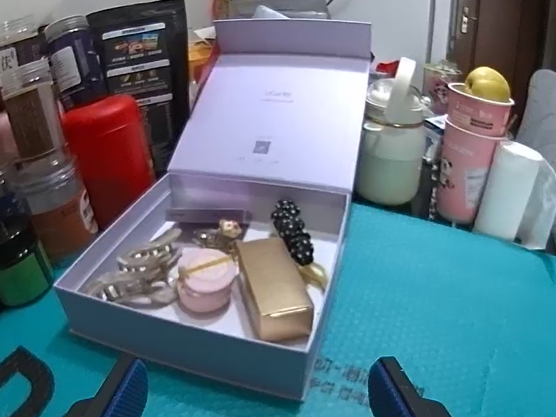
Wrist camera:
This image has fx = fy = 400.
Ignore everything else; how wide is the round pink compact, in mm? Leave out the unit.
48
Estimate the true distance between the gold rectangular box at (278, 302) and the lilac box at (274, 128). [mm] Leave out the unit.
240
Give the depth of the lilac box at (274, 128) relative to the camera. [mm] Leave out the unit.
458
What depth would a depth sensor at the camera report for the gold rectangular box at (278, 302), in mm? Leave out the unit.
311
